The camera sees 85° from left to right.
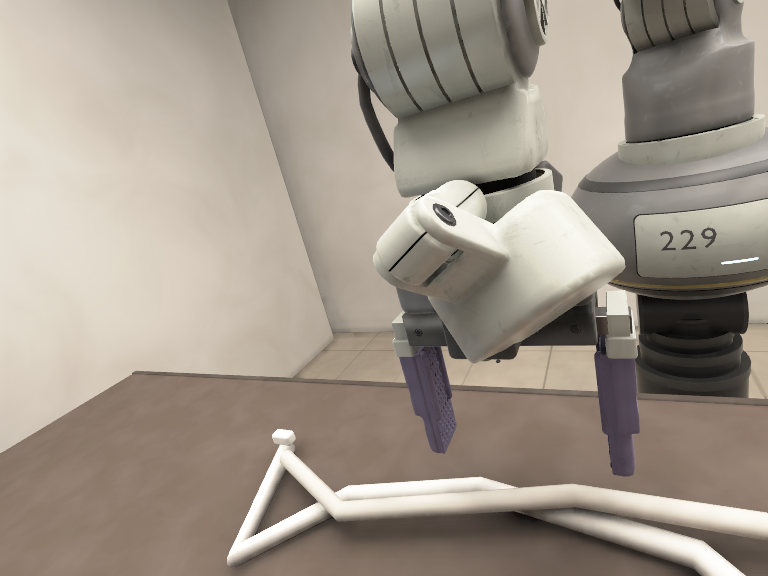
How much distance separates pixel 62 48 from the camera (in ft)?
4.44

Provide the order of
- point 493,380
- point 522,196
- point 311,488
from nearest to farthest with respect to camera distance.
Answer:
point 522,196, point 311,488, point 493,380

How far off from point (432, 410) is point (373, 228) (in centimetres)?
198.2

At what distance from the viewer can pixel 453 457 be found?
0.36 meters

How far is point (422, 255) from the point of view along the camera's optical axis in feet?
0.43

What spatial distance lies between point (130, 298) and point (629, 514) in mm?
1617

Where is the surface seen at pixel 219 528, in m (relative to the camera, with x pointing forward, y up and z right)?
(0.354, -0.202, -0.138)

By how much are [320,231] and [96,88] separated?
3.846 feet

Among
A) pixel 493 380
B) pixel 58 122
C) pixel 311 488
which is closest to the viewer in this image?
pixel 311 488

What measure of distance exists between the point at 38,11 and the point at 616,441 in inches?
73.26

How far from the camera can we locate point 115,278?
4.744ft

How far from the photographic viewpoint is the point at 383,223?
216.7 cm

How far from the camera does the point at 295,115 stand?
7.034 ft

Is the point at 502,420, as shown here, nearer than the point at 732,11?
Yes

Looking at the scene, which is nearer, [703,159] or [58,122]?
[703,159]

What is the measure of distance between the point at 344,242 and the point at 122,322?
116.2 centimetres

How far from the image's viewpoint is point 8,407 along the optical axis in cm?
117.2

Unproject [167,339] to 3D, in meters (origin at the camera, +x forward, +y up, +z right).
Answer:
(1.596, -0.195, -0.821)

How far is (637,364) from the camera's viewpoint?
2.422 ft

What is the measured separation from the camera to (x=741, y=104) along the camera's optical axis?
20.11 inches

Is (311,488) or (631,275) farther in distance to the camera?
(631,275)

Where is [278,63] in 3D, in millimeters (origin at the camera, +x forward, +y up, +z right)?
(2073, 1106, -520)

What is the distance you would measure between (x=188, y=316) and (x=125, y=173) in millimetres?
570
